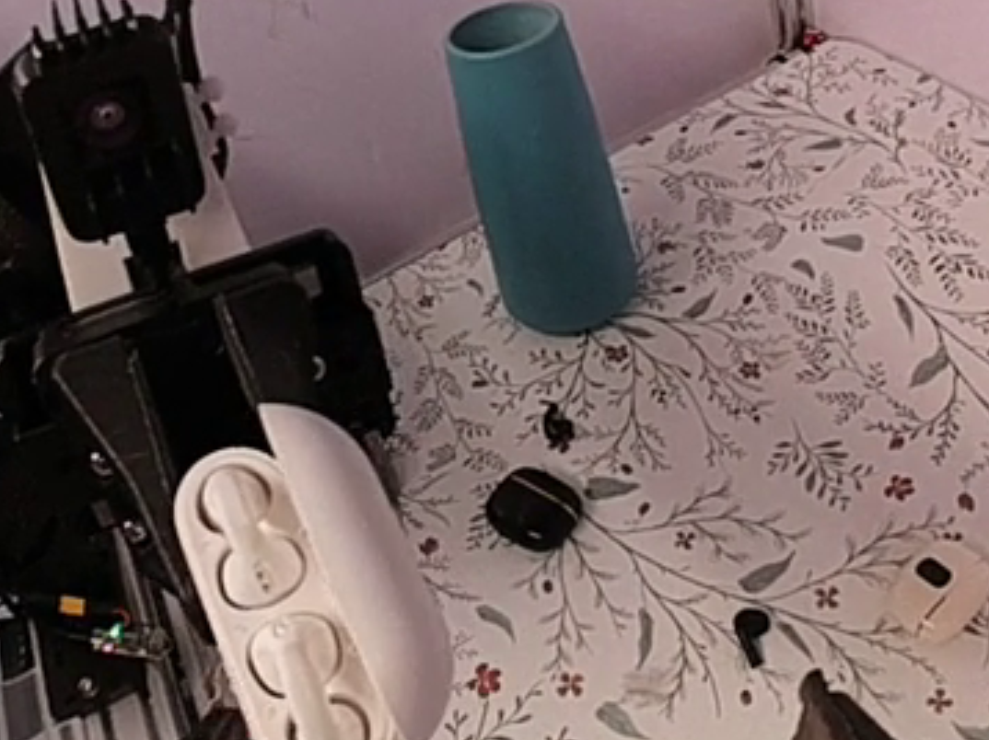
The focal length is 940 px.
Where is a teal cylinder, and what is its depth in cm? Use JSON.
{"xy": [531, 136], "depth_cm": 54.6}
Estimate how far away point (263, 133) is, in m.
0.699
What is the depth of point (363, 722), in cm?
14.1
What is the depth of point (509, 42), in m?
0.560
